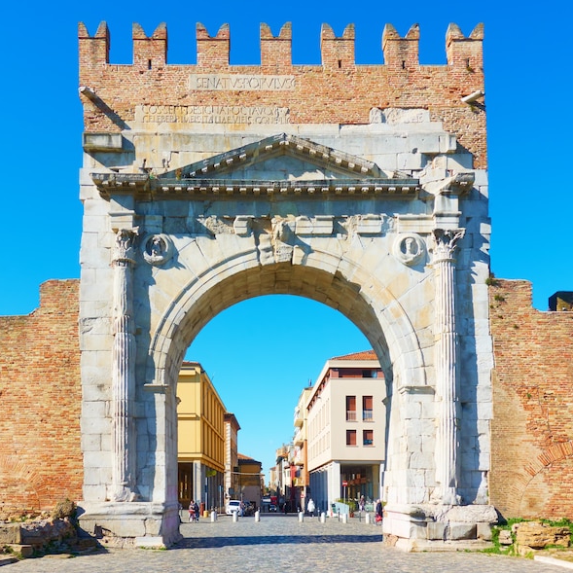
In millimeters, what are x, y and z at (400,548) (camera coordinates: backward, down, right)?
(-18092, 5158, 2244)

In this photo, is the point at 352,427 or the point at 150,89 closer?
the point at 150,89

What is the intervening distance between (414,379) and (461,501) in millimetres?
2525

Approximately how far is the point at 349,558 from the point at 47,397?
709 cm

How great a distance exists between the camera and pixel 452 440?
17.9m

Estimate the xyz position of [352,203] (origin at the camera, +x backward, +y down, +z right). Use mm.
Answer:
(-19223, -1738, 1390)

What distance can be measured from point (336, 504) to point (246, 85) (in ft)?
90.7

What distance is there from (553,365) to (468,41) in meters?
7.27

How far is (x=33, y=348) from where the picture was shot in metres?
19.0

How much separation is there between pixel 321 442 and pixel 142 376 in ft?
130

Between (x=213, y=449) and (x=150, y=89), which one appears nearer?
(x=150, y=89)

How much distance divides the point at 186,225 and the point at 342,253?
131 inches

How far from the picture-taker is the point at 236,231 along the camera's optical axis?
1907cm

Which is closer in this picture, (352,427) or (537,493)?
(537,493)

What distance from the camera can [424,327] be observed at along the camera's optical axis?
18.7 metres

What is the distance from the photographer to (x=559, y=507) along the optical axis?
726 inches

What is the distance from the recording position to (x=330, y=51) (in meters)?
19.9

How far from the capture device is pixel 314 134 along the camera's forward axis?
63.9ft

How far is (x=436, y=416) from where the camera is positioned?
18260 mm

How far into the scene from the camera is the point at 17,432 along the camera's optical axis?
742 inches

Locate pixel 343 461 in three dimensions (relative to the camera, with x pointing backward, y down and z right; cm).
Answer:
(-4883, 932, 306)
